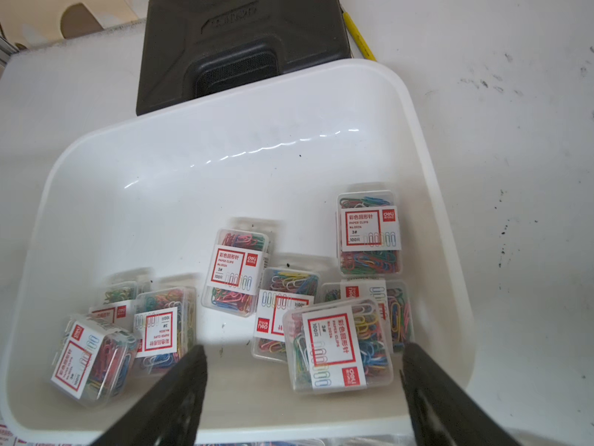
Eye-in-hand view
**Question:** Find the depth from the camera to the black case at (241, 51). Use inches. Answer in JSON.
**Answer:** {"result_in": 10.1}

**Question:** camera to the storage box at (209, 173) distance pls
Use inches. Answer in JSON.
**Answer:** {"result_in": 11.5}

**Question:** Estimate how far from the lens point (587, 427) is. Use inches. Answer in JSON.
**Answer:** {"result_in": 6.5}

